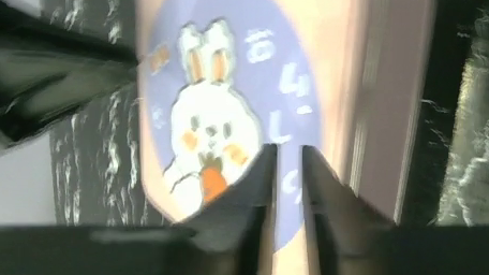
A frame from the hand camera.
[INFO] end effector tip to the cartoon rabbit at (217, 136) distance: 9.5 cm
